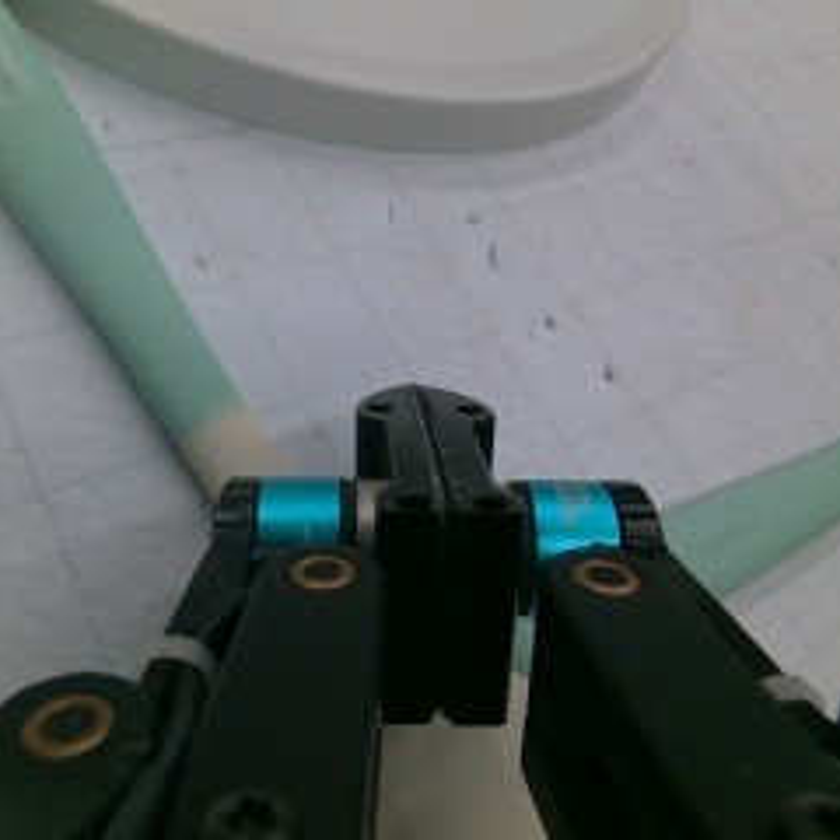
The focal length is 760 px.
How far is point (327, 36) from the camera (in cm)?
14.0
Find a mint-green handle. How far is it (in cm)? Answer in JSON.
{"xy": [8, 110], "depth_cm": 11.9}
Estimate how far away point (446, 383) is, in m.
0.127
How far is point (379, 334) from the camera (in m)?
0.127
